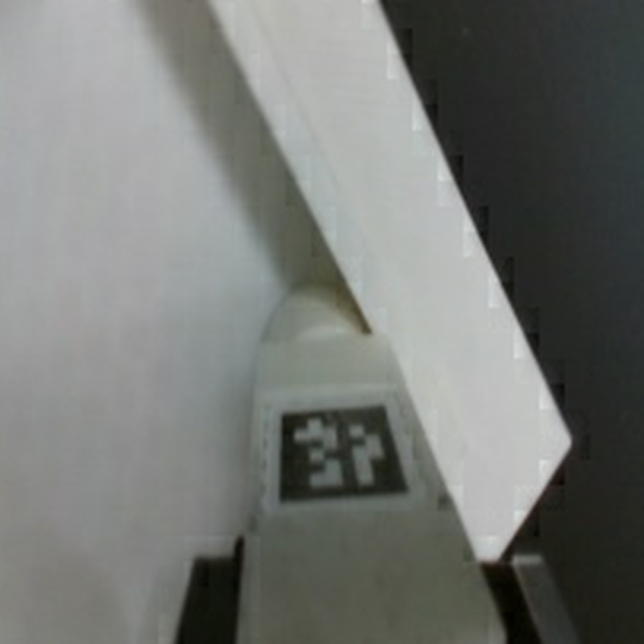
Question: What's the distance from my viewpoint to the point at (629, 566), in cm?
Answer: ~16.9 cm

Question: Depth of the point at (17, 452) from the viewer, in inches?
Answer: ~5.6 in

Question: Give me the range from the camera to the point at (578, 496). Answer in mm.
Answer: ~163 mm

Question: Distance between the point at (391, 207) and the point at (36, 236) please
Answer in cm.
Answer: ~9.5 cm

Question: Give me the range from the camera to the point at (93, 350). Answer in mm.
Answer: ~140 mm

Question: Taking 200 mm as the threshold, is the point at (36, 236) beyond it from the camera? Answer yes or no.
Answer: no

